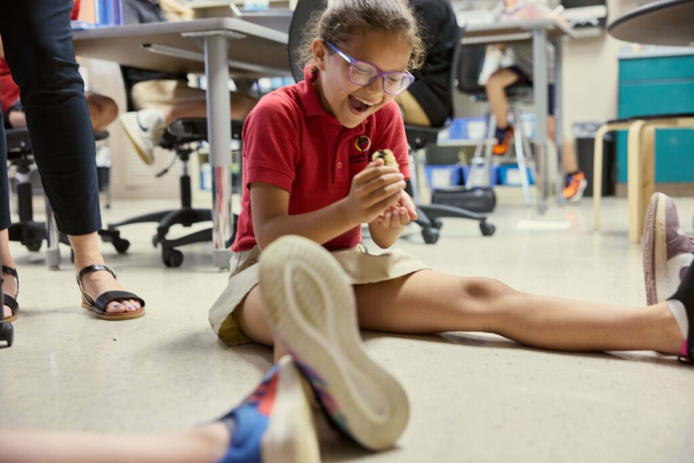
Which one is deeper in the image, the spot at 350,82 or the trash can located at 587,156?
The trash can located at 587,156
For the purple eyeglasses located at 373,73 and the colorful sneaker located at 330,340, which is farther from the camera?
The purple eyeglasses
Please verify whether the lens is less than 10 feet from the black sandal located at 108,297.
Yes
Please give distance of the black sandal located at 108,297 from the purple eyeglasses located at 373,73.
1.9 feet
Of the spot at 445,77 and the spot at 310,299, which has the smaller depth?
The spot at 310,299
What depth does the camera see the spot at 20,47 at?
5.1 feet
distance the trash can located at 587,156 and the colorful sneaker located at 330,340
13.2 feet
